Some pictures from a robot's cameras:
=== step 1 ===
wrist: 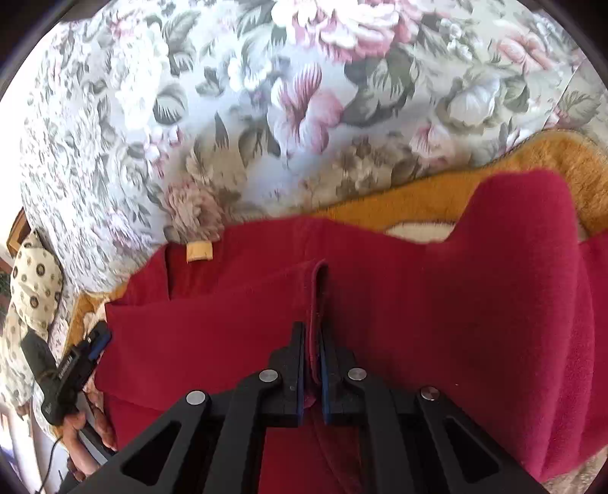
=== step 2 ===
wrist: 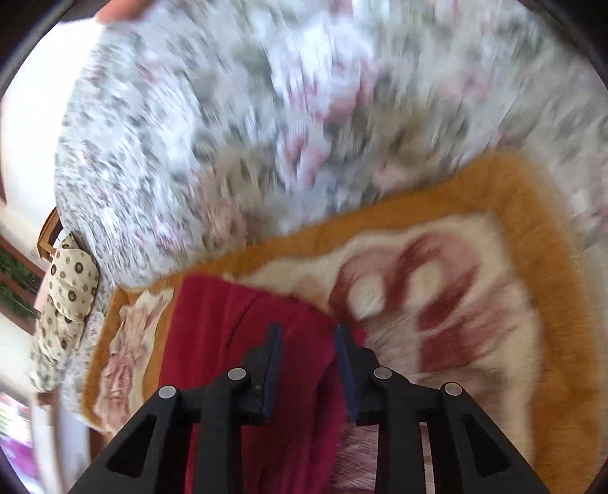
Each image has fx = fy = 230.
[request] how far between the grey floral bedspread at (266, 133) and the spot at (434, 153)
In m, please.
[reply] 0.184m.
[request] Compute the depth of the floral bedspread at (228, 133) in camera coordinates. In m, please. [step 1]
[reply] 0.165m.
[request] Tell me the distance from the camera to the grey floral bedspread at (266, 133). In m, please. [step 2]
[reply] 0.232m.
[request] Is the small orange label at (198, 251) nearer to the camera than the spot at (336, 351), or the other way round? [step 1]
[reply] The spot at (336, 351).
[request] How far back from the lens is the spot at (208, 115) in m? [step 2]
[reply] 0.237m.
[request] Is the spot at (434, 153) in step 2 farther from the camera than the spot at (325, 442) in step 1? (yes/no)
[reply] Yes.
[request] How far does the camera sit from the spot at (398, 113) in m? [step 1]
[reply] 0.130m.
